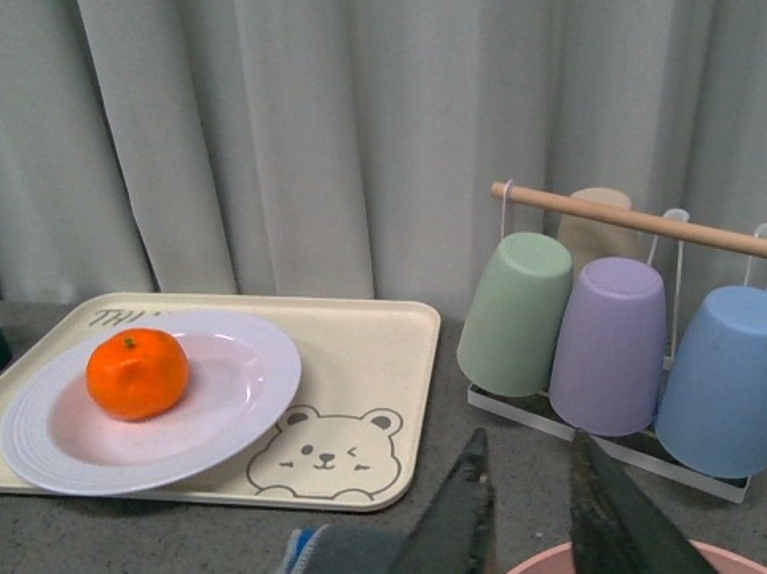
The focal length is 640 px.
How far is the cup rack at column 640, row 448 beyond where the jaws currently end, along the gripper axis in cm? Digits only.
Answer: 28.5
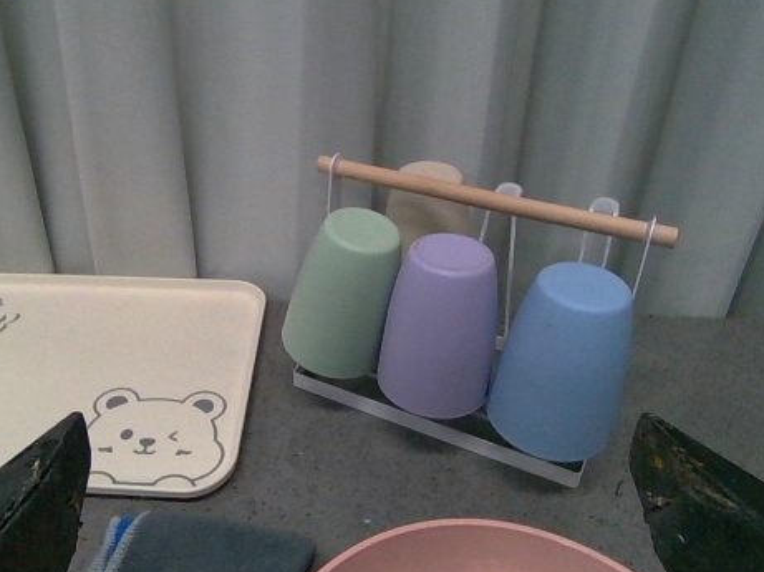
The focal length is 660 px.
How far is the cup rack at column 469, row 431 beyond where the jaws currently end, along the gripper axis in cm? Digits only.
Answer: 28.4
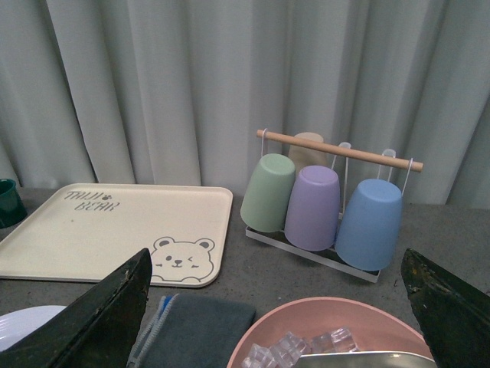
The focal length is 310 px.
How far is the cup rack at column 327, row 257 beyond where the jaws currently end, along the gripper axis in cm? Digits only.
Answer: 28.5
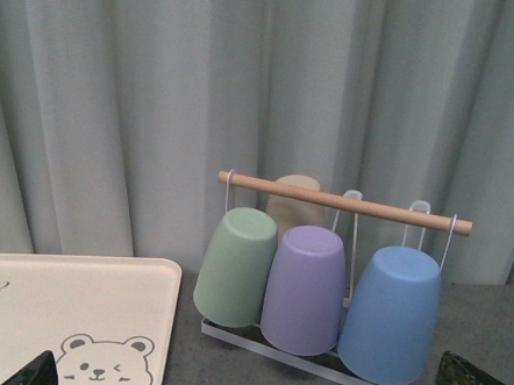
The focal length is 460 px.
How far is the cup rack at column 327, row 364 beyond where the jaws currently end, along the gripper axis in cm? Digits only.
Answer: 28.2
